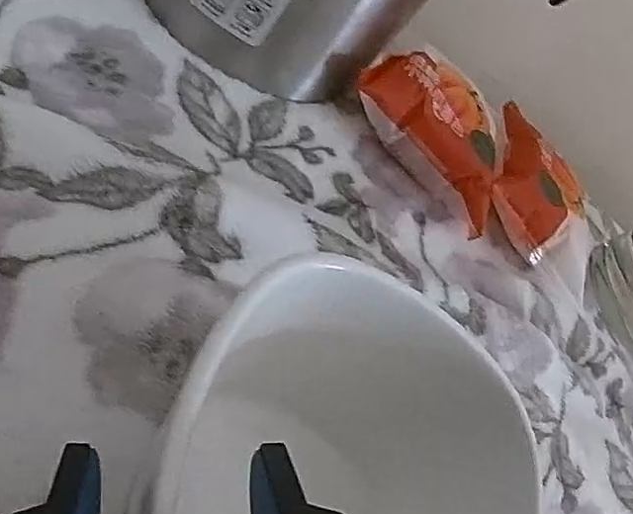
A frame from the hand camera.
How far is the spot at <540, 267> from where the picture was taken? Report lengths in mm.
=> Approx. 316 mm.
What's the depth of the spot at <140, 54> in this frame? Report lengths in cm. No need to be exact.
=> Approx. 24 cm.
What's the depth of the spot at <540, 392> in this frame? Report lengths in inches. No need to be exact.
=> Approx. 11 in.
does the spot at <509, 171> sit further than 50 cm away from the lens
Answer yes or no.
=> No.
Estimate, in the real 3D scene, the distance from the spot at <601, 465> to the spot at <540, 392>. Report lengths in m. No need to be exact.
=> Approx. 0.06 m.
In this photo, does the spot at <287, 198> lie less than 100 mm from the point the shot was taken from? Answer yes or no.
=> No.
